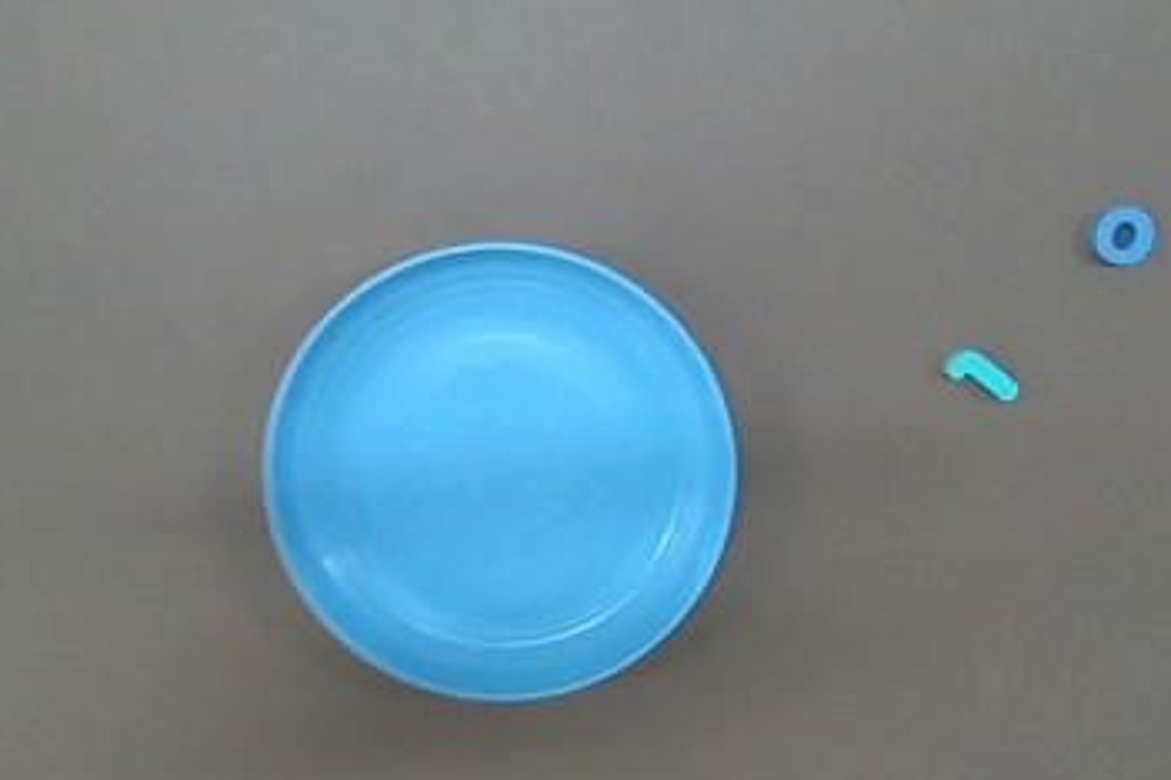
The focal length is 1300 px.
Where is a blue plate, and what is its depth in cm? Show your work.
Pixel: (502, 471)
Edges: (261, 473), (738, 473)
Size in the image = 738 − 261 = 477 px
True size ≈ 19.9 cm
Distance from the camera = focal length × true size / size in the image = 1300 × 19.9 / 477 = 54.2 cm
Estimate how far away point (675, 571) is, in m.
0.559
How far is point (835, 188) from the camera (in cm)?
54.1
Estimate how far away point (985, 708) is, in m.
0.596
